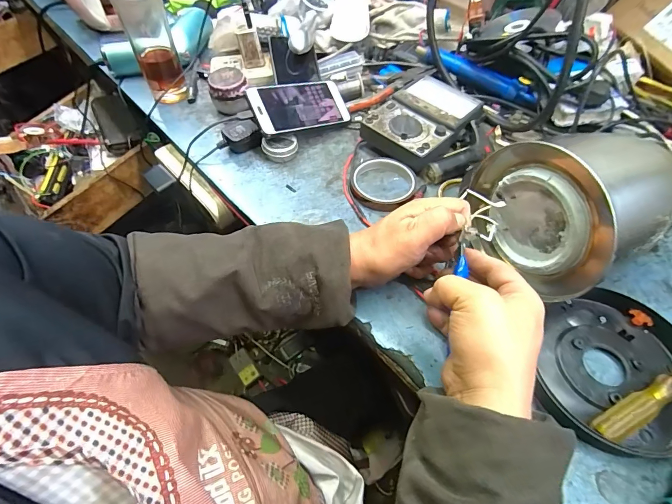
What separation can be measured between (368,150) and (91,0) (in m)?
0.628

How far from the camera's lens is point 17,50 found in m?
1.067

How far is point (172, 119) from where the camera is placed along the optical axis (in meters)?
0.587

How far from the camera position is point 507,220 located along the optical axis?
1.263 feet

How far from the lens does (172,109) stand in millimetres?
603

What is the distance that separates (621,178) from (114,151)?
2.626 ft

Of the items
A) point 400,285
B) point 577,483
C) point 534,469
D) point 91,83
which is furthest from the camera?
point 91,83

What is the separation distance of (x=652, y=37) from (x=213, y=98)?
0.724 m

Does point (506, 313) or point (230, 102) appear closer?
point (506, 313)

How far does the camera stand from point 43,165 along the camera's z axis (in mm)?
732

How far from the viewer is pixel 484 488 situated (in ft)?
0.700

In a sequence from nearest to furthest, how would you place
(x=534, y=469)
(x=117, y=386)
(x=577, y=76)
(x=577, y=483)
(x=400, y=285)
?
(x=534, y=469)
(x=117, y=386)
(x=577, y=483)
(x=400, y=285)
(x=577, y=76)

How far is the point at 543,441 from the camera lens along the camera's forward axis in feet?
0.714

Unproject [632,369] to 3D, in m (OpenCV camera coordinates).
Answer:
(0.287, 0.113, 0.349)

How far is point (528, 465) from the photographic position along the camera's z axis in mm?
213

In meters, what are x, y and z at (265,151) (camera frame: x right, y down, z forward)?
(-0.101, -0.144, 0.517)

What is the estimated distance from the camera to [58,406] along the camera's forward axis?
196 mm

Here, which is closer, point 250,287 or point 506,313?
point 506,313

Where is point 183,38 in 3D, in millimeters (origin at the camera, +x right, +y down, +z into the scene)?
(-287, -403, 679)

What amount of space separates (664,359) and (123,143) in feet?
2.874

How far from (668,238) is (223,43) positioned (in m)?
0.741

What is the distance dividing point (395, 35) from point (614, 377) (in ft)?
2.189

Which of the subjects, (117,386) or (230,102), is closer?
(117,386)
